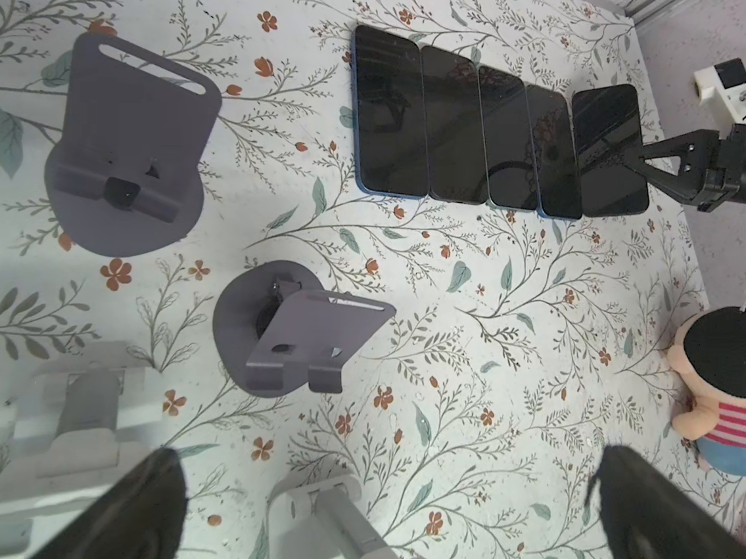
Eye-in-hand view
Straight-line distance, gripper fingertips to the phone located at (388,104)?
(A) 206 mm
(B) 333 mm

B

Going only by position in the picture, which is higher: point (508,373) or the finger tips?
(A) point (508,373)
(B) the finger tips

A

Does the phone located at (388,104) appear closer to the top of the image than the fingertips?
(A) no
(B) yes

B

